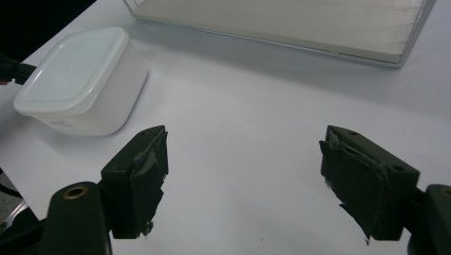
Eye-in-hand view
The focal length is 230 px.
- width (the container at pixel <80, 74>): 0.119 m
